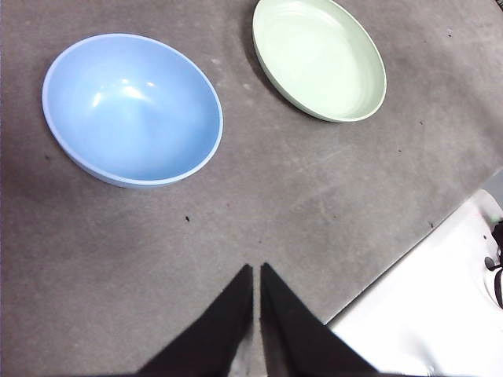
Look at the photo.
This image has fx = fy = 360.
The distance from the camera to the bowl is 331 mm.
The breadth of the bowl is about 139 mm.
